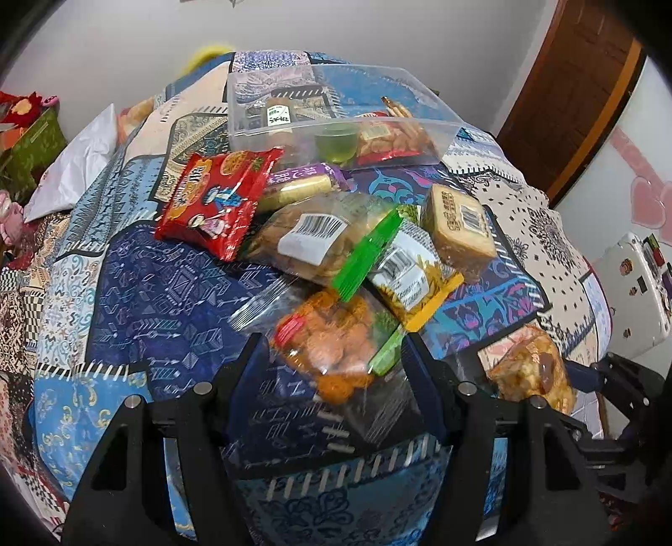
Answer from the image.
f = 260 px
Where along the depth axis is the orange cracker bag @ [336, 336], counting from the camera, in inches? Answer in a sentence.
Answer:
The camera sees the orange cracker bag @ [336, 336] at a depth of 5.6 in.
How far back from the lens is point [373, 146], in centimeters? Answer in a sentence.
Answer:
Relative to the camera, point [373, 146] sits at a depth of 24.2 cm.
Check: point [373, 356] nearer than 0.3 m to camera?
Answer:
yes
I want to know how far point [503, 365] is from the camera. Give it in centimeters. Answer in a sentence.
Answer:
The distance between the lens and point [503, 365] is 12.9 cm.
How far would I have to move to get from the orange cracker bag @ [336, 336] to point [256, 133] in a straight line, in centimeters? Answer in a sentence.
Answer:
In the real scene, the orange cracker bag @ [336, 336] and point [256, 133] are separated by 16.7 cm, point to point.
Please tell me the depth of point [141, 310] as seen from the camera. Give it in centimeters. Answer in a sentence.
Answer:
Looking through the camera, point [141, 310] is about 15.8 cm away.
